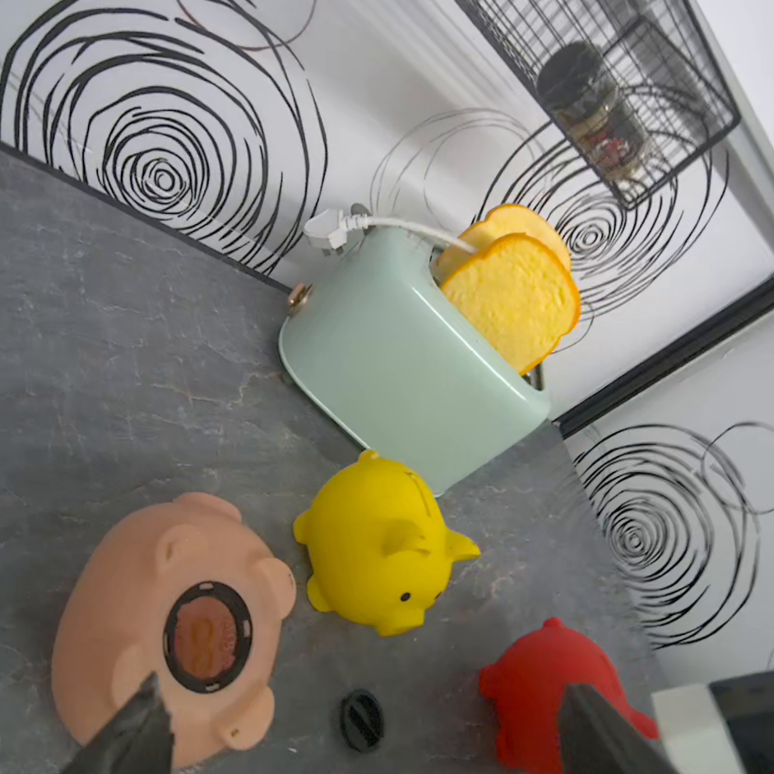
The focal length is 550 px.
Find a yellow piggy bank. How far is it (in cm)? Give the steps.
Pixel: (375, 535)
Edges: (326, 612), (428, 487)
Span in pixels = √((428 - 326)² + (612 - 487)²) = 161 px
Real span ≈ 11.2 cm
Distance from the camera = focal length × real span / span in pixels = 550 × 11.2 / 161 = 38.3 cm
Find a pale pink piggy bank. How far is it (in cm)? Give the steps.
Pixel: (183, 597)
Edges: (66, 607), (277, 647)
Span in pixels = √((277 - 66)² + (647 - 607)²) = 215 px
Real span ≈ 9.8 cm
Distance from the camera = focal length × real span / span in pixels = 550 × 9.8 / 215 = 25.1 cm
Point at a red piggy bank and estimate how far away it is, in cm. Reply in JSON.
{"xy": [556, 659], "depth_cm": 44.6}
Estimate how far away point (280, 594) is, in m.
0.273
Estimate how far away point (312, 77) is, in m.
0.504
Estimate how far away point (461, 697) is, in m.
0.467
